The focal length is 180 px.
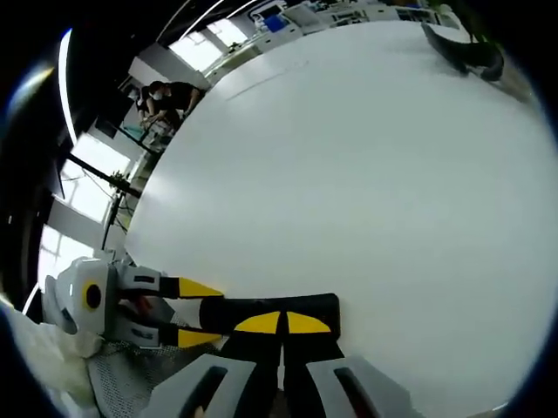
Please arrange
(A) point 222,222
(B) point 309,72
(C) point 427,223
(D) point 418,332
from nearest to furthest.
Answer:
(D) point 418,332 → (C) point 427,223 → (A) point 222,222 → (B) point 309,72

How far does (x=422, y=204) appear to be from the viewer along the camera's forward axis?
0.12 metres

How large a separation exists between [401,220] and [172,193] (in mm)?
458

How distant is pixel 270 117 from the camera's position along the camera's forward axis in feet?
0.93

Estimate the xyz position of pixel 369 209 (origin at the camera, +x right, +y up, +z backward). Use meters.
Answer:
(0.074, 0.012, -0.142)

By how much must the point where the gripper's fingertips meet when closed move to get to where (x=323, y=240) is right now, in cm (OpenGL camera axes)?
(2.4, 4.0, -2.6)

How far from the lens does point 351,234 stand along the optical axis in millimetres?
143

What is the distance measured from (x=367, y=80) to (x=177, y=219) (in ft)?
1.37

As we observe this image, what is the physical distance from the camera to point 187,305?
0.697 feet

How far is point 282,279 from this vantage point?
0.16 m

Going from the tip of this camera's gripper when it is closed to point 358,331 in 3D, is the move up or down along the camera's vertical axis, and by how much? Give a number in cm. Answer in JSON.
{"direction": "down", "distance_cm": 2.4}

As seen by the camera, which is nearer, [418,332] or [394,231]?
[418,332]

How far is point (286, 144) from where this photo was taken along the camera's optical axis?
229 millimetres

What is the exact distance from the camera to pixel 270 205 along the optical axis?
20.1 centimetres

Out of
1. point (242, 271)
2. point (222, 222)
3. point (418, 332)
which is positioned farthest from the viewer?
point (222, 222)

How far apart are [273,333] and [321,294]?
0.06 meters

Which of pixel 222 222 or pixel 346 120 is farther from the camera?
pixel 222 222

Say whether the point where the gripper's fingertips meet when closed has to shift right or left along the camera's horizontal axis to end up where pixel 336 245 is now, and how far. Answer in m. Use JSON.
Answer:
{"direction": "right", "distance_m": 0.035}

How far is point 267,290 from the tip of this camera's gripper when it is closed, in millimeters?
43

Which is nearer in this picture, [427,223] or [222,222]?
[427,223]

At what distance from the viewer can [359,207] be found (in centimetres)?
14.7

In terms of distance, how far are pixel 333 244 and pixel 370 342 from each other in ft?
0.28

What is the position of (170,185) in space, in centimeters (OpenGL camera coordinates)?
(-29.8, 10.1, -42.5)

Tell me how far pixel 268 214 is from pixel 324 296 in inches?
4.24

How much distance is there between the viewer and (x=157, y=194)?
48.0cm

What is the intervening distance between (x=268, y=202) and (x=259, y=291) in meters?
0.10

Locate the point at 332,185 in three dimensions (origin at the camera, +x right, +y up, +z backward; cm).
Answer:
(4.9, 3.6, -16.9)
